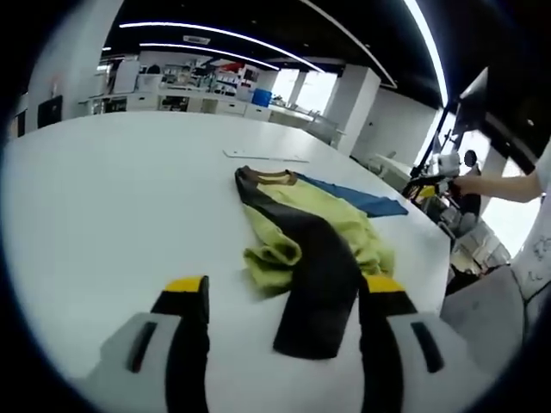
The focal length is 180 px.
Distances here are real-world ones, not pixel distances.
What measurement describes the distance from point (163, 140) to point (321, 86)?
5966 millimetres

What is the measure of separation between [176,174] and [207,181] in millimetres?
68

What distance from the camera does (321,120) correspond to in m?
2.810

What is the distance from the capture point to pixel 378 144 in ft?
14.630

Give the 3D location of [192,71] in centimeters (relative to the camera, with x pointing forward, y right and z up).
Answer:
(406.1, -284.6, 410.8)

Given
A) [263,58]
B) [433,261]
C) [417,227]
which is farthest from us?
[263,58]

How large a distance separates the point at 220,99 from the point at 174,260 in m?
2.305

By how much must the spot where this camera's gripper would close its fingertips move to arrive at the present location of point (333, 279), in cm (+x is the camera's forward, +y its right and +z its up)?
(4.3, 5.4, -2.7)

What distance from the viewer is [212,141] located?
50.6 centimetres

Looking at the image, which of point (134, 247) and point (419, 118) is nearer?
point (134, 247)

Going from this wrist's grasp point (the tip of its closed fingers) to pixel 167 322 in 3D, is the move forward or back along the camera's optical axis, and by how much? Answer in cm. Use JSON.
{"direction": "back", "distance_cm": 7.0}

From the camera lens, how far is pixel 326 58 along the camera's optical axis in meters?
3.868

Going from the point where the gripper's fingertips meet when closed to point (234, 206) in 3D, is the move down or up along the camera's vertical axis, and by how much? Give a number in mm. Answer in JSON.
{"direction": "up", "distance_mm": 44}

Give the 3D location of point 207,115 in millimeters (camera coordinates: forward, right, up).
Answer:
(813, -397, 455)

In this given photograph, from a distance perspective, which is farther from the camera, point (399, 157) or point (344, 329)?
point (399, 157)

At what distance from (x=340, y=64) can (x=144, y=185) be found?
546.3 cm

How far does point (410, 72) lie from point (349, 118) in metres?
2.061

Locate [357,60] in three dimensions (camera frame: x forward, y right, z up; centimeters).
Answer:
(323.7, 188.2, 358.1)

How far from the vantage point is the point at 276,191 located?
1.158 feet

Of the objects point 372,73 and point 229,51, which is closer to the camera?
point 372,73

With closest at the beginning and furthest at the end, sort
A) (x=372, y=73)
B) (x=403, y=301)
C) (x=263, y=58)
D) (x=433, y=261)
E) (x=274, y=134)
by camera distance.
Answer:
(x=403, y=301)
(x=433, y=261)
(x=274, y=134)
(x=372, y=73)
(x=263, y=58)

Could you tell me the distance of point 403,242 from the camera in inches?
14.47

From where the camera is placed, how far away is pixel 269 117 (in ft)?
7.853

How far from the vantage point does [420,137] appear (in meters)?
3.524

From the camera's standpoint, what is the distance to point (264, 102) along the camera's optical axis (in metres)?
2.345

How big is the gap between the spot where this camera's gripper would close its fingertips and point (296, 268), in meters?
0.065

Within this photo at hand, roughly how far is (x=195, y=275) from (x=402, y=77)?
5175 mm
